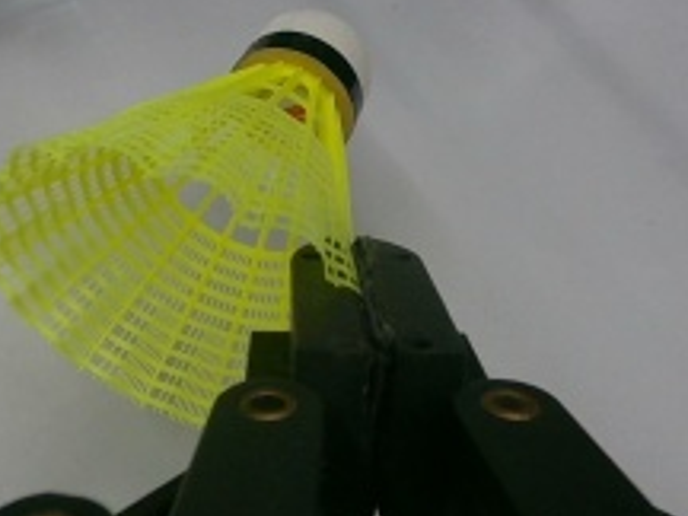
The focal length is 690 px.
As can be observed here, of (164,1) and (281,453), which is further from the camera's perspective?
(164,1)

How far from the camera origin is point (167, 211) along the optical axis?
0.106 m

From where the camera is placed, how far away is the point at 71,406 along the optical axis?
14.3 cm

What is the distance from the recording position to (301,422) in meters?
0.068

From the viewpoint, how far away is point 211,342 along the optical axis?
4.01 inches

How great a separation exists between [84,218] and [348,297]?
0.040 m

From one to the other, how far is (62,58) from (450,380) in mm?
150

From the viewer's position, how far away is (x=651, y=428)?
0.553ft

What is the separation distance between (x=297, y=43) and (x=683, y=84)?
0.159m

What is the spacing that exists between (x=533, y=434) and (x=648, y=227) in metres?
0.143

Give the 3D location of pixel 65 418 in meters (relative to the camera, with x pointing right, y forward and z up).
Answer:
(-0.059, 0.141, -0.034)

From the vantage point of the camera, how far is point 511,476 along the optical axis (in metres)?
0.063

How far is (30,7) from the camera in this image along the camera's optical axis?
0.185m

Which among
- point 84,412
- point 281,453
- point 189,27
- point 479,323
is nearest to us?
point 281,453

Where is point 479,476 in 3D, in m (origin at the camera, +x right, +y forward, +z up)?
(0.013, 0.066, -0.020)

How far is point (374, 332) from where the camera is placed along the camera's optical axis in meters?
0.083

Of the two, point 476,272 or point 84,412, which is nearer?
point 84,412

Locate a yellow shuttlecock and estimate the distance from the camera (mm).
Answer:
(176, 240), 106 mm
